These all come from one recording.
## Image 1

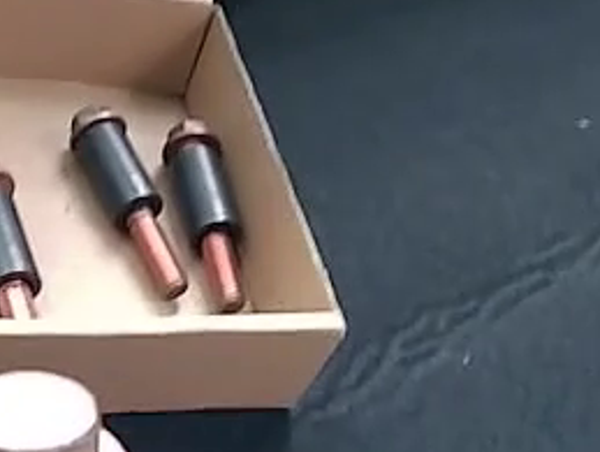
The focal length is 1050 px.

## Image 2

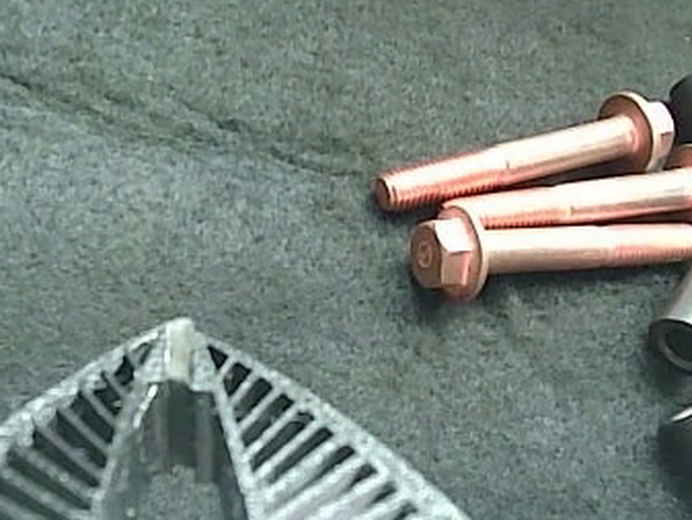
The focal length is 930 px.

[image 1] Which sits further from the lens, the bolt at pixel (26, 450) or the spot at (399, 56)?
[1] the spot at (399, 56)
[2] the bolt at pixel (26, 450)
1
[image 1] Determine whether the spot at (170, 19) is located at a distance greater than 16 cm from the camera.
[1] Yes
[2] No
1
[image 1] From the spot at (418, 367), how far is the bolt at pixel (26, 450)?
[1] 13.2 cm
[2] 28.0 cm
2
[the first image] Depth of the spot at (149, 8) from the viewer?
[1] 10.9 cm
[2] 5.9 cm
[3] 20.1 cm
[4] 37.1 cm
4
